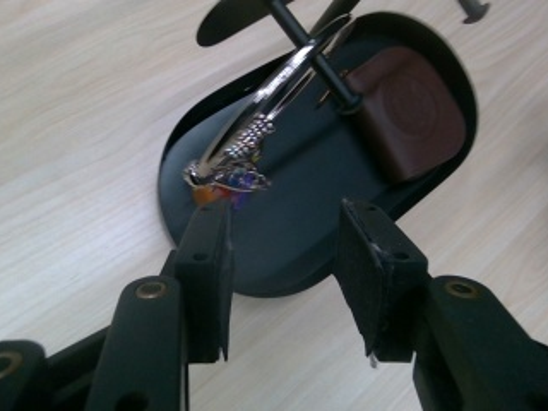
In this image, the depth of point (x=242, y=360) is roughly 263 mm.
Between point (x=74, y=196) and point (x=516, y=235), the distance is 386 mm.
From the look of it, point (x=319, y=372) is 279 mm from the camera.
Along the camera's viewing axis, point (x=74, y=196) is 244 mm out.
From the look of it, point (x=410, y=228) is 328 mm from the camera.
The z-distance from the camera to point (x=65, y=298) is 232 mm.
